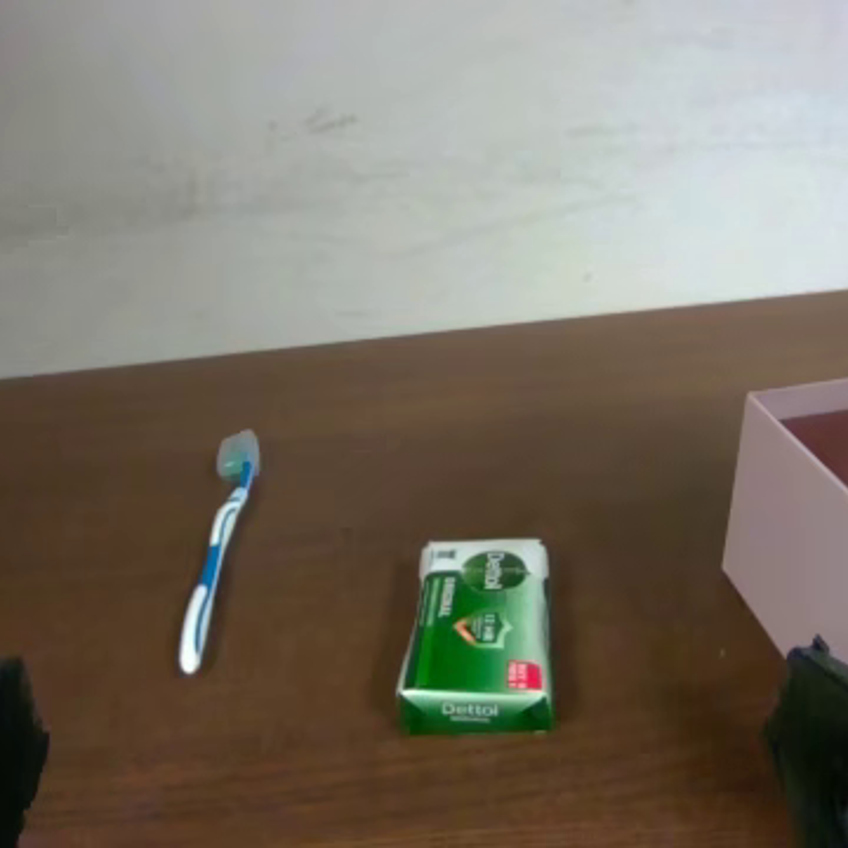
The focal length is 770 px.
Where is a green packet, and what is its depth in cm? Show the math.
Location: (474, 679)
Edge pixels: (414, 638), (548, 635)
Apparent span = √((548 - 414)² + (638 - 635)²) = 134 px
Physical span ≈ 5.2 cm
Distance from the camera = focal length × physical span / apparent span = 770 × 5.2 / 134 = 29.9 cm
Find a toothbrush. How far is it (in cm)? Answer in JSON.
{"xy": [239, 460], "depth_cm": 46.2}
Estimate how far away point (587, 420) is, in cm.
48.1
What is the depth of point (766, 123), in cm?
55.2
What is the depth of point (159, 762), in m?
0.292
